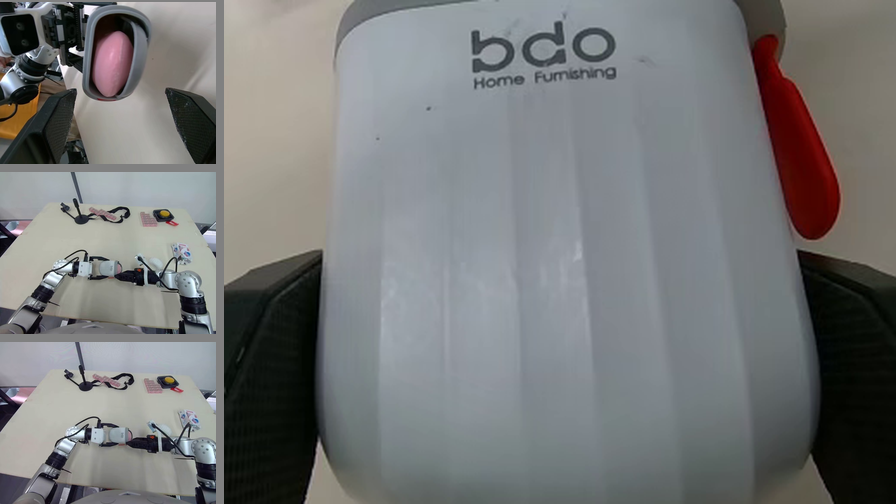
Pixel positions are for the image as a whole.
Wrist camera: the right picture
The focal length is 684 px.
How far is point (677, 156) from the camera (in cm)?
8.2
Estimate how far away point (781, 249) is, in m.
0.080
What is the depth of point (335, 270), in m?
0.085
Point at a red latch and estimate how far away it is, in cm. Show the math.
Pixel: (798, 149)
Opposite edges: (772, 37), (822, 235)
Apparent size = sqrt((822 - 772)^2 + (235 - 37)^2) = 204 px
Actual size ≈ 3.3 cm
Depth = focal length * actual size / apparent size = 684 * 3.3 / 204 = 11.1 cm
